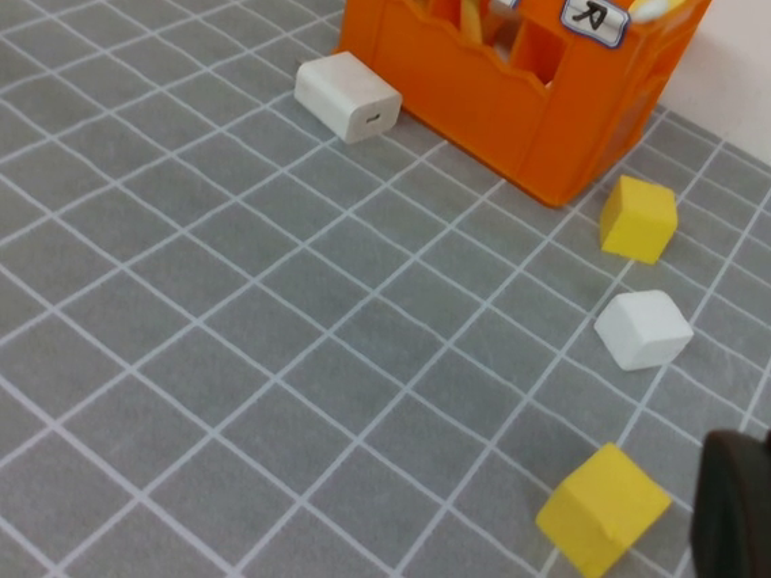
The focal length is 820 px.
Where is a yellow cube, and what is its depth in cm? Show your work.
Location: (600, 512)
Endpoints: (560, 550), (641, 469)
Size in the image = √((641 - 560)² + (550 - 469)²) = 115 px
Physical size ≈ 4.8 cm
Distance from the camera = focal length × physical size / size in the image = 820 × 4.8 / 115 = 34.2 cm
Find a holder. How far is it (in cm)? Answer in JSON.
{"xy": [531, 78], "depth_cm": 49.1}
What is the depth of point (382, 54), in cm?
54.4
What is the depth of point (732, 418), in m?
0.434
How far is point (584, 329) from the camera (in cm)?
45.1
